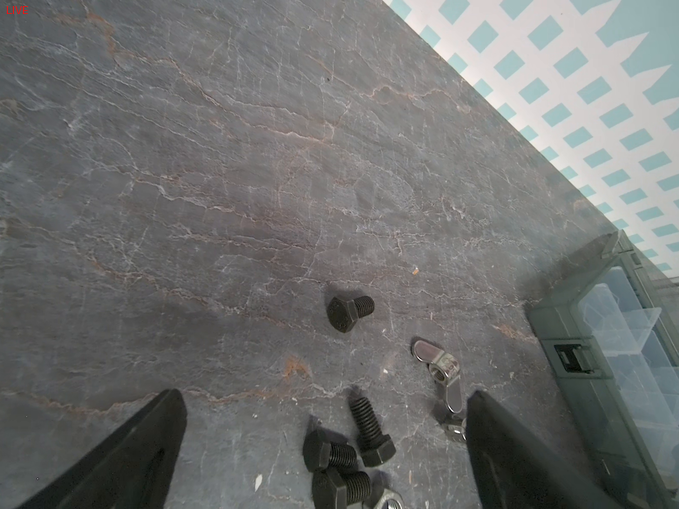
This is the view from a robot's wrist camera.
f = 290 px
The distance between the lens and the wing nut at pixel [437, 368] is 23.5 cm.
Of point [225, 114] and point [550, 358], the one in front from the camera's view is point [225, 114].
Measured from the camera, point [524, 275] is 36.2 cm away.
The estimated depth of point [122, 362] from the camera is 14.1 cm.
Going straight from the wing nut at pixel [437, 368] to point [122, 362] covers 21.4 cm.
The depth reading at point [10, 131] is 14.1 cm.
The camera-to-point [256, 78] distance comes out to 23.6 cm.
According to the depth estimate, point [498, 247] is 35.0 cm from the camera.
